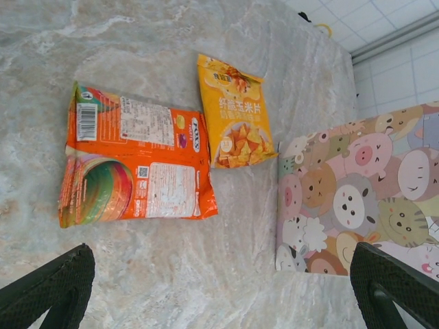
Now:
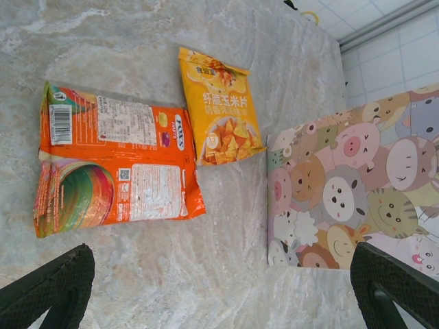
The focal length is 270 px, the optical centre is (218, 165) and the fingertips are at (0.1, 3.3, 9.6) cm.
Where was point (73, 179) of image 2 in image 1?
[95, 174]
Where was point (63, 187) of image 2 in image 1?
[86, 181]
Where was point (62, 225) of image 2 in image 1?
[83, 217]
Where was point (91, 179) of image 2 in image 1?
[112, 174]
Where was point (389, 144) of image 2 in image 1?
[402, 154]
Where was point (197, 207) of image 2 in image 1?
[210, 208]
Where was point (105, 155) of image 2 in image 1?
[126, 152]
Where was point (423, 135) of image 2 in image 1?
[435, 146]
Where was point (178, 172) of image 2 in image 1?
[193, 173]
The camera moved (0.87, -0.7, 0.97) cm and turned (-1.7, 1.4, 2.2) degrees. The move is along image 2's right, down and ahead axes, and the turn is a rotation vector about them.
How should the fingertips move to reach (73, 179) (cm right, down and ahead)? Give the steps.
Same point in image 1: (95, 174)
Lens distortion: small, but the parallax is too slight for a reliable depth
Depth by eye ≈ 23.1 cm
Right of the camera ≈ -12.6 cm
Down from the camera ≈ 1.2 cm
Offset = (right, down, depth) − fingertips = (-12.6, 1.2, 23.1) − (0.1, 3.3, 9.6) = (-12.7, -2.1, 13.5) cm
Would closing now pinch that exact spot? no
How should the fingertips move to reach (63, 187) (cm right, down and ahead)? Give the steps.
Same point in image 1: (86, 181)
Lens distortion: small
Without the rotation = (86, 181) rotated by (1.7, -1.4, -2.2) degrees = (79, 178)
Parallax in x = 79 − 63 = 16 px
Pixels from centre = 79 − 218 = -139 px
Depth = (focal length × move right − pixels from centre × move ahead) / parallax = (270 × 0.87 − (-139) × 0.97) / 16 = (234.9 − (-134.83)) / 16 = 369.73 / 16 = 23.1 cm
Right of the camera = (x − centre x) × depth / focal length = (63 − 218) × 23.1 / 270 = -13.3 cm
Down from the camera = (y − centre y) × depth / focal length = (187 − 165) × 23.1 / 270 = 1.9 cm
Offset = (right, down, depth) − fingertips = (-13.3, 1.9, 23.1) − (0.1, 3.3, 9.6) = (-13.4, -1.4, 13.5) cm
Would closing now pinch that exact spot? no
